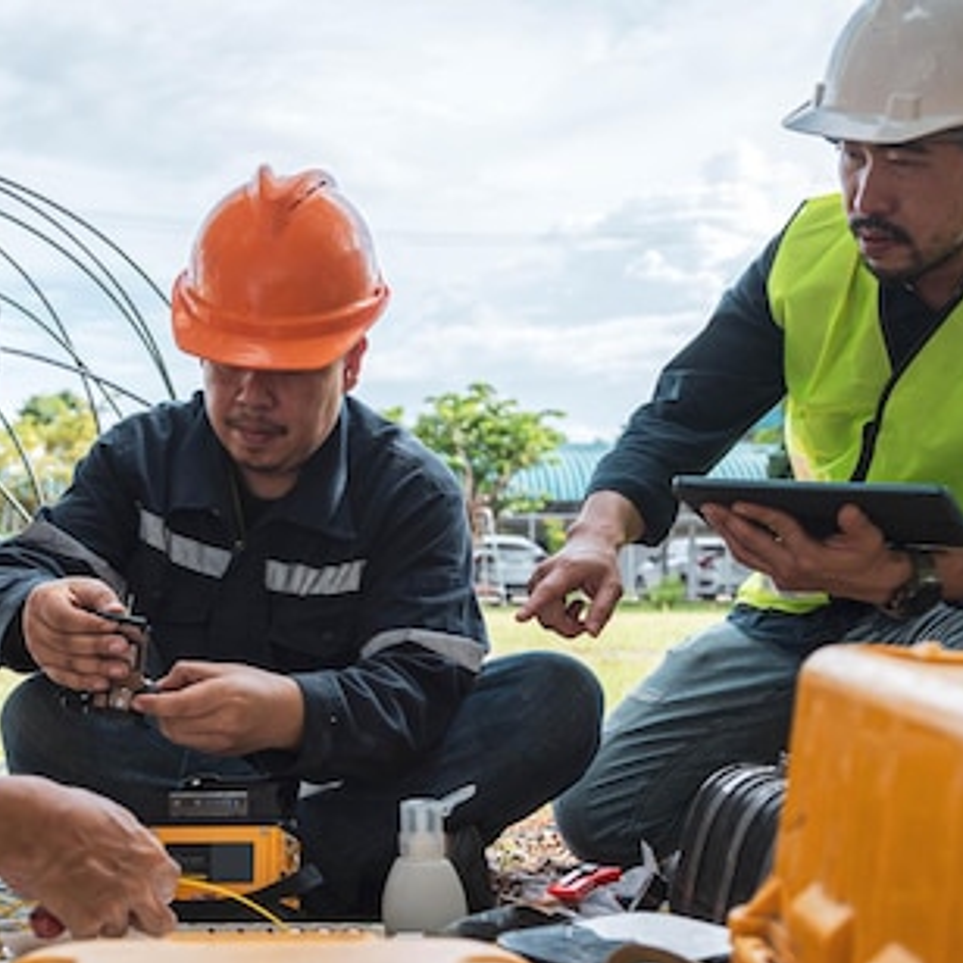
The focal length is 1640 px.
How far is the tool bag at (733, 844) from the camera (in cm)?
206.6
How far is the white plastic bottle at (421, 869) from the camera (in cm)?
250.6
